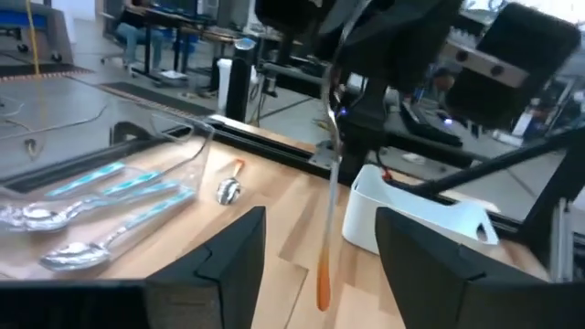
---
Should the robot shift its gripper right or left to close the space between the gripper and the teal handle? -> left
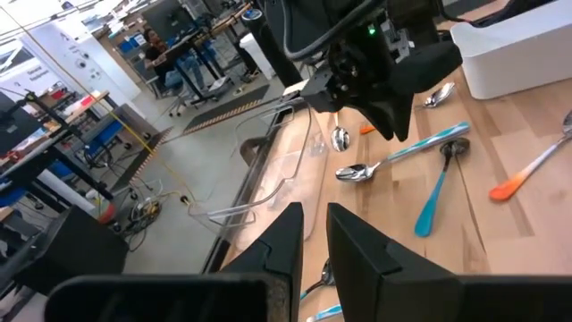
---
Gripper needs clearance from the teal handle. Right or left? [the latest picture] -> left
